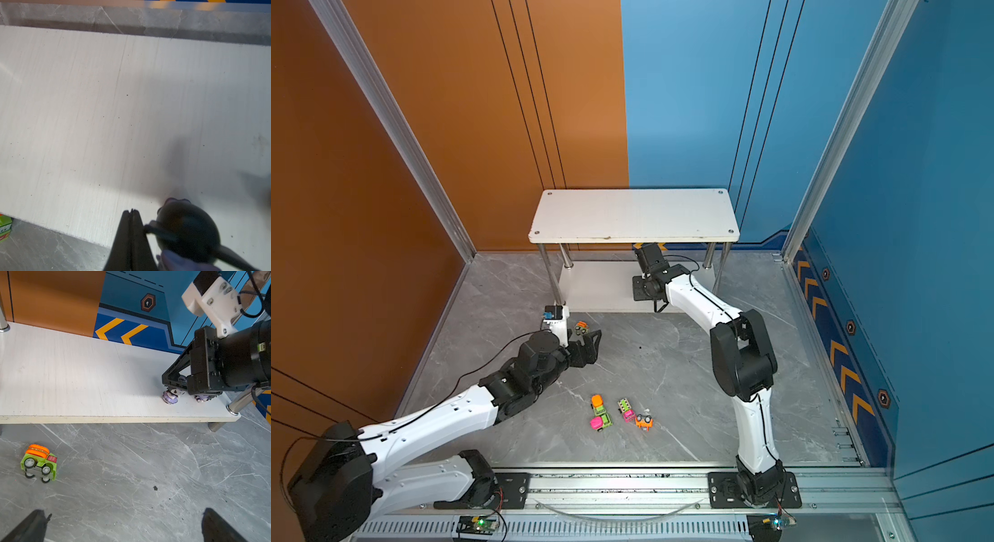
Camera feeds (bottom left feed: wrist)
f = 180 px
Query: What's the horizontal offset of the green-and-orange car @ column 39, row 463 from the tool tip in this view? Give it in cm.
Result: It's 11 centimetres to the left.
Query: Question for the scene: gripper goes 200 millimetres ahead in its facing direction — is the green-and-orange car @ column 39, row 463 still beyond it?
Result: no
